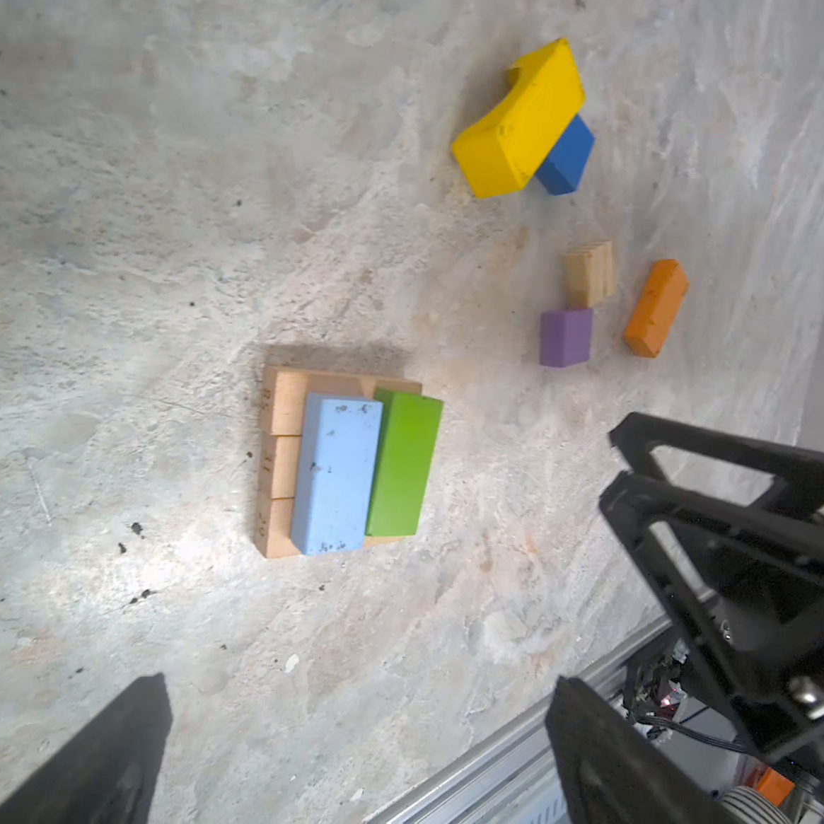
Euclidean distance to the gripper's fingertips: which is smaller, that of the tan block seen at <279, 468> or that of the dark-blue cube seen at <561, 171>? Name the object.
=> tan block
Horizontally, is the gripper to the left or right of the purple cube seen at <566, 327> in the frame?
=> left
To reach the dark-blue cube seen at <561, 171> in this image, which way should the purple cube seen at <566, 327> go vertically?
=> up
